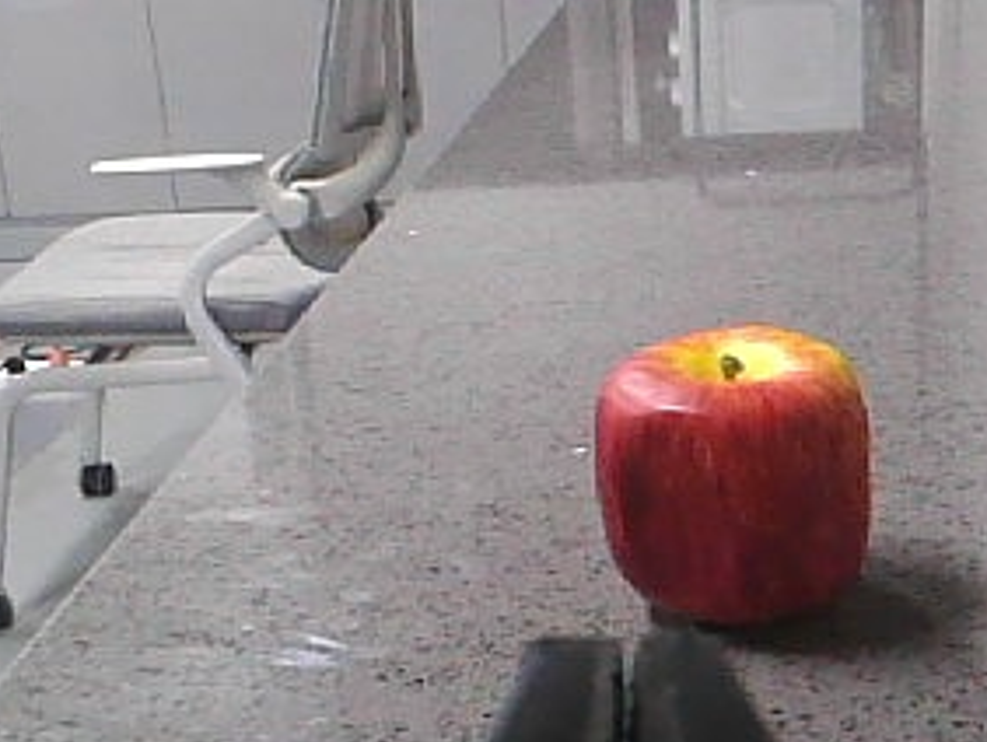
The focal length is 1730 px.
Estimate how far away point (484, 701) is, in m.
0.394
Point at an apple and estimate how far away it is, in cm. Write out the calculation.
Pixel: (729, 428)
Opposite edges: (733, 327), (733, 624)
Size in the image = 624 - 327 = 297 px
True size ≈ 7.4 cm
Distance = focal length * true size / size in the image = 1730 * 7.4 / 297 = 43.1 cm
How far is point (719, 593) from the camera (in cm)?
40.7
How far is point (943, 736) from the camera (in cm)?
36.9
